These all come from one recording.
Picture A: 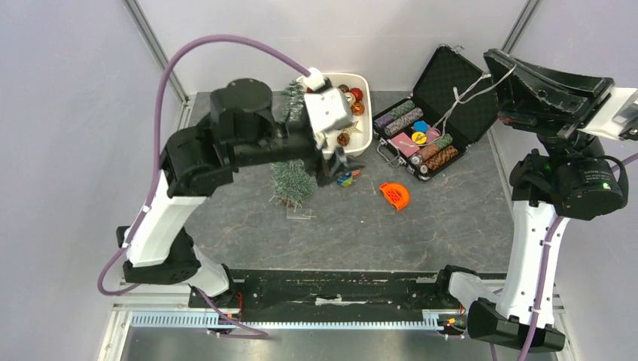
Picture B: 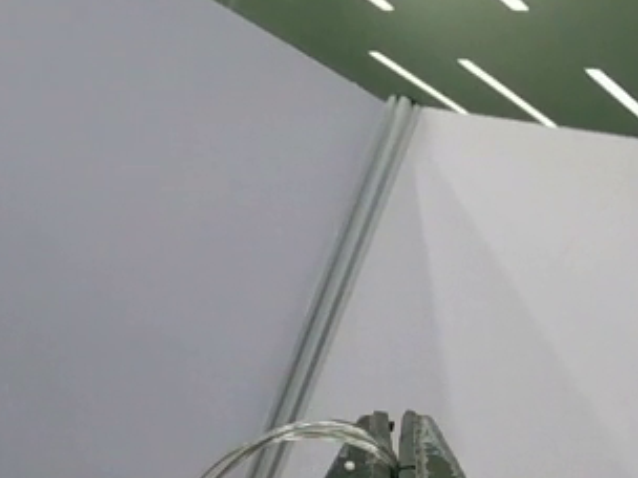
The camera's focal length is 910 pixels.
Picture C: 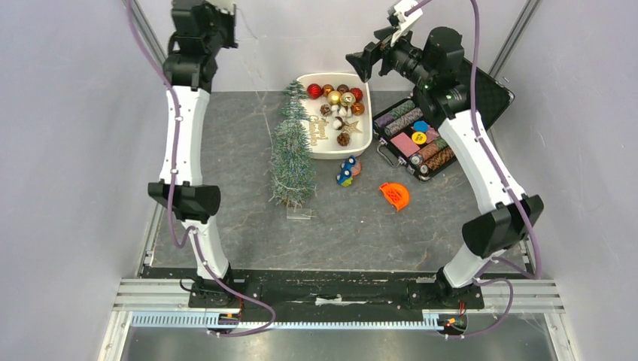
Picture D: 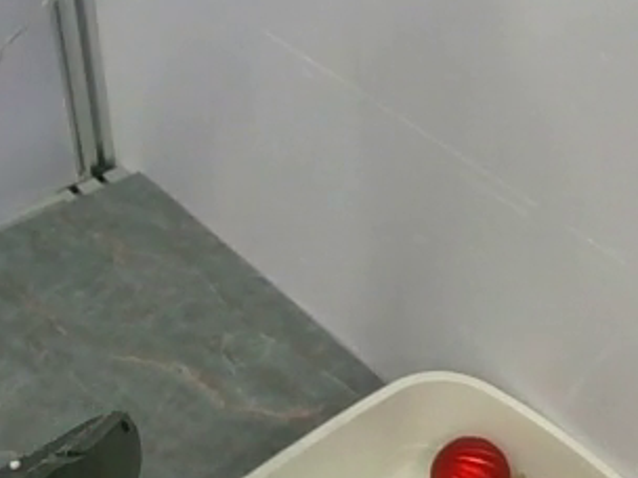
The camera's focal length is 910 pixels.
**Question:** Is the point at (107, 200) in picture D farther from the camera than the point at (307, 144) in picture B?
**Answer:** No

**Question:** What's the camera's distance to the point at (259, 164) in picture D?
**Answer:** Roughly 757 millimetres

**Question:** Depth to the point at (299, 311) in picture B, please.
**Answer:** Roughly 1136 millimetres

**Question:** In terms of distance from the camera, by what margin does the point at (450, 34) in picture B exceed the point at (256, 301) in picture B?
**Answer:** Roughly 1661 millimetres

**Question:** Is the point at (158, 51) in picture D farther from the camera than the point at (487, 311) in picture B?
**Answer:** No

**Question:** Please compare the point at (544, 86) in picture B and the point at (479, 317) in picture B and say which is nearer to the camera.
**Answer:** The point at (479, 317) in picture B

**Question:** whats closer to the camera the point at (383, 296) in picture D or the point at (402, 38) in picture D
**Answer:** The point at (402, 38) in picture D

